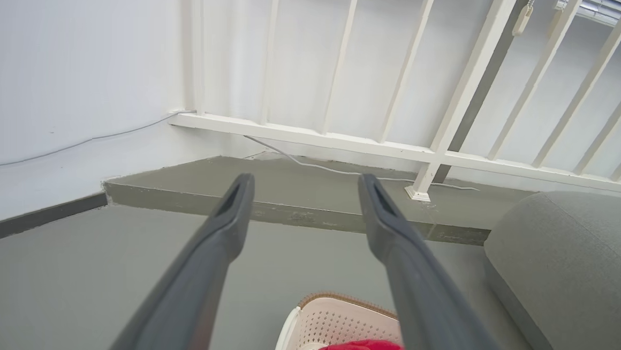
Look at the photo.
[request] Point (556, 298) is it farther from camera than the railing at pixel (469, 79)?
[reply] no
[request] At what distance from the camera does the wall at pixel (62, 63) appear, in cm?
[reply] 51.1 centimeters
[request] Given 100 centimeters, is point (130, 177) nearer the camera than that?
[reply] yes
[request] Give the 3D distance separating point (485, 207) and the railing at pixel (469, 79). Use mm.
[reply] 497 millimeters
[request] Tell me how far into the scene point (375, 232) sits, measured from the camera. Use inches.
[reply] 3.4 inches
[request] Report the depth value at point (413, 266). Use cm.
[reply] 7.1 centimeters
